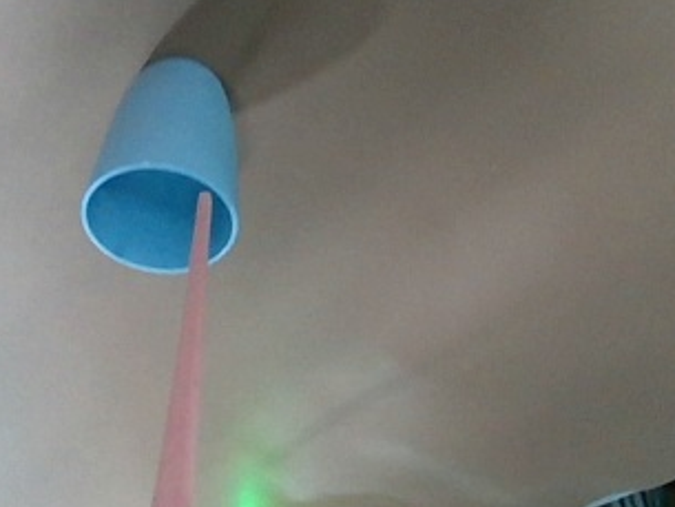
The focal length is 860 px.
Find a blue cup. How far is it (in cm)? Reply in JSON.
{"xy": [169, 147], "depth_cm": 39.8}
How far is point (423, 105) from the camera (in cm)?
49.1
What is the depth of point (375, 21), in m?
0.450
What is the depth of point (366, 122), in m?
0.502
